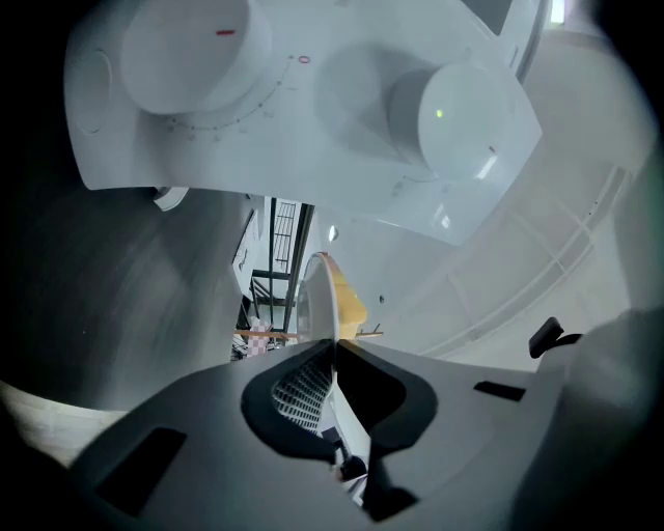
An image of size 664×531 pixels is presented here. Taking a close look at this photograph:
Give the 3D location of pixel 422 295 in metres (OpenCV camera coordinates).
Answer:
(1.875, 0.595, 2.931)

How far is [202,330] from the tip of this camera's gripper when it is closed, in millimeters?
290

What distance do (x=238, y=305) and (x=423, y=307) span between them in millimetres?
3315

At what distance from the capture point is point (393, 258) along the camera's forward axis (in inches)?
151.99

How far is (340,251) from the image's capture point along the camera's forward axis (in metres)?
5.828

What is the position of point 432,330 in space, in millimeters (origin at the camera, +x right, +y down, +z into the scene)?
(1924, 1230, 2580)

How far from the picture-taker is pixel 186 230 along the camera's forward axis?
0.167m

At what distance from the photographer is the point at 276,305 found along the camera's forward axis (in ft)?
13.312

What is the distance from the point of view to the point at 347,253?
551.6 centimetres

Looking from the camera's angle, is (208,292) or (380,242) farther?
(380,242)

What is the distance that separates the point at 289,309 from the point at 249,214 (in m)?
1.433

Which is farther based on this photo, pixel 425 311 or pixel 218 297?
pixel 425 311

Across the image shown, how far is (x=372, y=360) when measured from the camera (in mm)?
75

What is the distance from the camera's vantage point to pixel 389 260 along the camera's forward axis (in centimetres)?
399.5

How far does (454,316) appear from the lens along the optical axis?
220.6cm

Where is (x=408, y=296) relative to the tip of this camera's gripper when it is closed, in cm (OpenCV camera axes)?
(171.9, 62.2, 318.0)

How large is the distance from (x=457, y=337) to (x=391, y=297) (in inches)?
75.68

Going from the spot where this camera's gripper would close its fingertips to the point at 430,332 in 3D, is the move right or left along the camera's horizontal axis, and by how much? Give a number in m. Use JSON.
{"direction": "right", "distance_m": 1.898}

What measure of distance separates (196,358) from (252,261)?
1.422ft

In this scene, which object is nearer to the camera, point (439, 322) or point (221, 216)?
point (221, 216)

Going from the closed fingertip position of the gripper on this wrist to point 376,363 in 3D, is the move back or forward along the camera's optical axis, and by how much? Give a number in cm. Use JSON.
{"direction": "back", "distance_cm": 3.8}

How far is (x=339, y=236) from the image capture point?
19.702 feet

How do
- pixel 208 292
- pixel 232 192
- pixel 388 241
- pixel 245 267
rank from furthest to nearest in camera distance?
pixel 388 241 > pixel 245 267 > pixel 232 192 > pixel 208 292

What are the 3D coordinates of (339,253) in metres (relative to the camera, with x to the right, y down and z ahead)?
(0.320, -0.476, 5.903)

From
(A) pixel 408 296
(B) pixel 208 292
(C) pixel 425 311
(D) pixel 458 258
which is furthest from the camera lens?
(A) pixel 408 296

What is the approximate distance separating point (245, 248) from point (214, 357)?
0.332 meters

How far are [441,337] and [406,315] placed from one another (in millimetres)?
970
